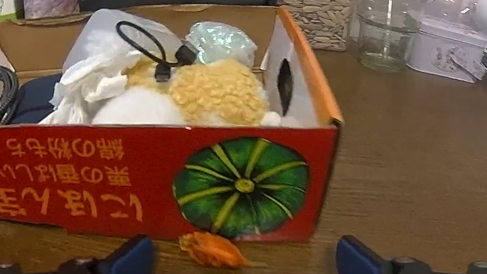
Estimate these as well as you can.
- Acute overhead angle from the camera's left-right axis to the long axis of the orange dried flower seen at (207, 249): 19 degrees
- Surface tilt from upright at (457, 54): 6 degrees
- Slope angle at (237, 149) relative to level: 89 degrees
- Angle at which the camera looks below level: 32 degrees
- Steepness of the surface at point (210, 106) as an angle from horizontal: 58 degrees
